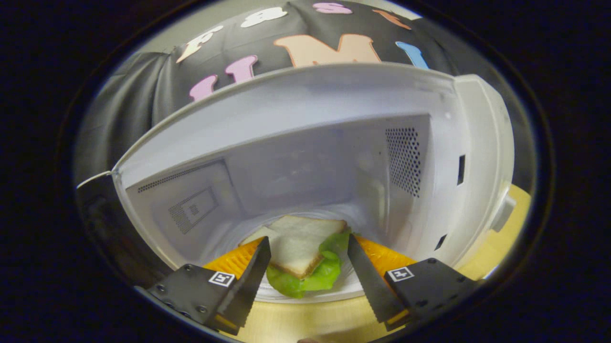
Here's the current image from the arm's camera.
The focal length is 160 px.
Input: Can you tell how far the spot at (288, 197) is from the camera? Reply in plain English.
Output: The camera is 37.9 cm from the spot at (288, 197).
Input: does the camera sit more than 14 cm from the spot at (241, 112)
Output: no
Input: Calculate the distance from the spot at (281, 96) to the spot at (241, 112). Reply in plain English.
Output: About 1.9 cm.
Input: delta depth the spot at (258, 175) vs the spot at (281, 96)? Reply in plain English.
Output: About 30.5 cm further away.
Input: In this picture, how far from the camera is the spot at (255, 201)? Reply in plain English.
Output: Close to 37.4 cm.
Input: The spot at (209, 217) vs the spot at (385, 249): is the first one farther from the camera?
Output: yes
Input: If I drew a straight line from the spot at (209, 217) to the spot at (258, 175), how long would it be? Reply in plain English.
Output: Looks like 16.8 cm.
